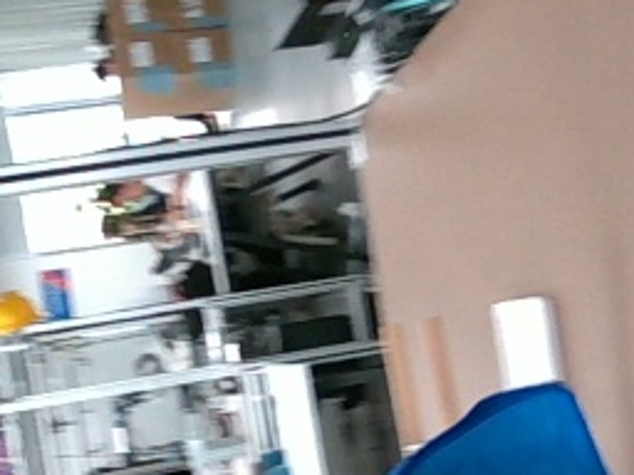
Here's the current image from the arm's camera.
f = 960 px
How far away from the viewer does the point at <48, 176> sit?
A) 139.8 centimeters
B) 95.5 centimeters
A) 139.8 centimeters
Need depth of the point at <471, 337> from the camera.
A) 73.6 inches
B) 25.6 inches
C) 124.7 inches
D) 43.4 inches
D) 43.4 inches
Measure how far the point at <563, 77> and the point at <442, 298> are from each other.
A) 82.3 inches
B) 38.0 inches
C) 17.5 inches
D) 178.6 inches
C) 17.5 inches
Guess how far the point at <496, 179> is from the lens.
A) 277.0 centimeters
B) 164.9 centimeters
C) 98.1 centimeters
C) 98.1 centimeters
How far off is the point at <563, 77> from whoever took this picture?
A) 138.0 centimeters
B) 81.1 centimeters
B) 81.1 centimeters
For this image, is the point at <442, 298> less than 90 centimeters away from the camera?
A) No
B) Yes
A) No
